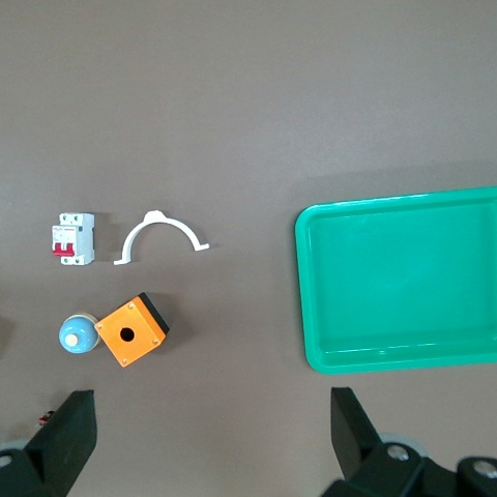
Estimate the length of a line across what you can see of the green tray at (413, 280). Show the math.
Real size ~ 26.2 cm
Edge pixels: (408, 196), (422, 367)
Apparent size = sqrt((422 - 408)**2 + (367 - 196)**2) = 172 px
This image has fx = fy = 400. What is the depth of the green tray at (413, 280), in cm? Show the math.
Distance = focal length * real size / apparent size = 400 * 26.2 / 172 = 60.9 cm
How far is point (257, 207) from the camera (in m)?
0.621
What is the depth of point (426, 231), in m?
0.610
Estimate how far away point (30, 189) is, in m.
0.639
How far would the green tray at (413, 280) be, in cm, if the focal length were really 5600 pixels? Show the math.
Distance = focal length * real size / apparent size = 5600 * 26.2 / 172 = 853.0 cm
